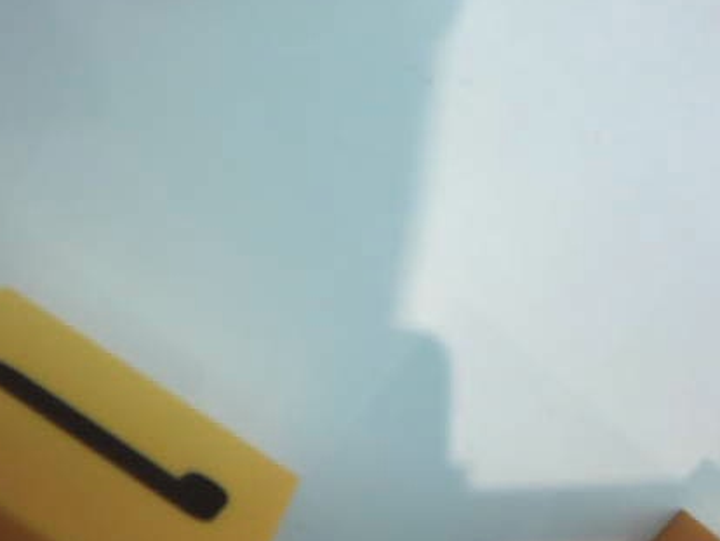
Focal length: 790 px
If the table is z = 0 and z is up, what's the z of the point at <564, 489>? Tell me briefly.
It's 0.000 metres up.
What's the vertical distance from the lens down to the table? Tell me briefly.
The camera is at 0.122 metres.
